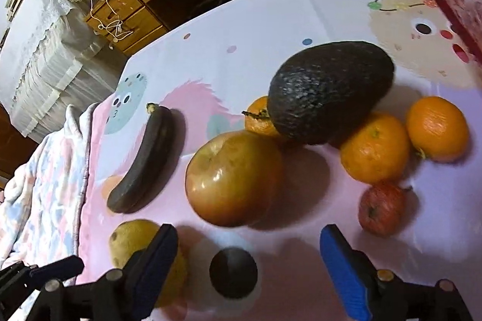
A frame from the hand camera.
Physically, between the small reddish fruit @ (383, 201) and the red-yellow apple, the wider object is the red-yellow apple.
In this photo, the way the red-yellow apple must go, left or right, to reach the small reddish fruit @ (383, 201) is right.
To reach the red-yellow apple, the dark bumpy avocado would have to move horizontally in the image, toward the left.
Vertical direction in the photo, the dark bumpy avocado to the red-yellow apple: down.
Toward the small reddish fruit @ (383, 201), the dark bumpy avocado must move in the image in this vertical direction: down.
